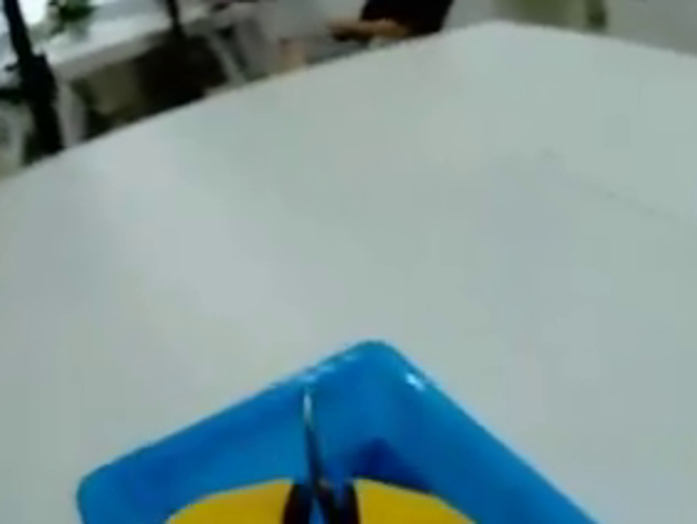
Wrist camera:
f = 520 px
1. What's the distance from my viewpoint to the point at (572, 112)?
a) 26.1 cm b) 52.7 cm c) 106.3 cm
b
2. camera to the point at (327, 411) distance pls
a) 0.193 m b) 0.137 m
a
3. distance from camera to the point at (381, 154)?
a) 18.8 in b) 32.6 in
a
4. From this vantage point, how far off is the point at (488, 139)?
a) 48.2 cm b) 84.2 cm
a
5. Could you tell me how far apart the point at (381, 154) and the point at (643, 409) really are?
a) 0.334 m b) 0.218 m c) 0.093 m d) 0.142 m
a
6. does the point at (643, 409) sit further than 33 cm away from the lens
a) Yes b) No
b
